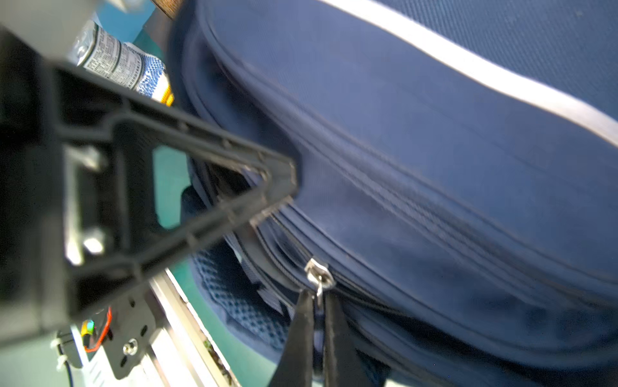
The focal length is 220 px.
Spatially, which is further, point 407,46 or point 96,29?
point 96,29

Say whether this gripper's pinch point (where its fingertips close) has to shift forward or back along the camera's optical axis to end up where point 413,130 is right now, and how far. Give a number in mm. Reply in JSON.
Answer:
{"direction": "back", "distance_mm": 24}

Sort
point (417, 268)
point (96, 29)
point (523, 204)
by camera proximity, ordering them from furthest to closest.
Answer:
point (96, 29) > point (417, 268) > point (523, 204)

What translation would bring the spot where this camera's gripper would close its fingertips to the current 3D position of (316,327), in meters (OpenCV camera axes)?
(-0.001, 0.000, -0.009)

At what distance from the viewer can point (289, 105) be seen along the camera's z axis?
0.076 m

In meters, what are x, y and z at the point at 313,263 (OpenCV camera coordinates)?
(0.003, 0.031, 0.098)

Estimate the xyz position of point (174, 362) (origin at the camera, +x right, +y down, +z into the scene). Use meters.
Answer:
(-0.127, 0.155, 0.207)

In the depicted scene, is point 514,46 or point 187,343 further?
point 187,343

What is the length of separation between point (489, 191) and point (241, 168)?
8.4 cm

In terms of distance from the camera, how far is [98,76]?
6.0 cm

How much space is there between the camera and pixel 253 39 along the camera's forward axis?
0.272ft

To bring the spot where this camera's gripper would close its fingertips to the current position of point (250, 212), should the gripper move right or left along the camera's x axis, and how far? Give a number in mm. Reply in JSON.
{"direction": "left", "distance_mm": 27}

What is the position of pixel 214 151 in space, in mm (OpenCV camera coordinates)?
(-34, -13, 79)

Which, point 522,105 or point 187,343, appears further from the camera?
point 187,343

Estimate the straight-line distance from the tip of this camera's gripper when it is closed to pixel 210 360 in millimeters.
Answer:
168

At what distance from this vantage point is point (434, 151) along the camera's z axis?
0.068 m

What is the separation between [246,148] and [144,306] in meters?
0.244

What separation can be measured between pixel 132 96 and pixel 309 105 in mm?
53

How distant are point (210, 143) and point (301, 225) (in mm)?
48

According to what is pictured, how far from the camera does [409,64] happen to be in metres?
0.076

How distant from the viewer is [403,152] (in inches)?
2.71

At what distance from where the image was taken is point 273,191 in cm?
8.5

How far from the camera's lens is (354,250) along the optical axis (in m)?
0.092

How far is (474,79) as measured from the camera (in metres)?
0.075

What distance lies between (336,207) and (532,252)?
6.2 centimetres

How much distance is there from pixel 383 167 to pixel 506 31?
0.213 feet

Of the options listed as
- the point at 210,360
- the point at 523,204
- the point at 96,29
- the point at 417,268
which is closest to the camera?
the point at 523,204
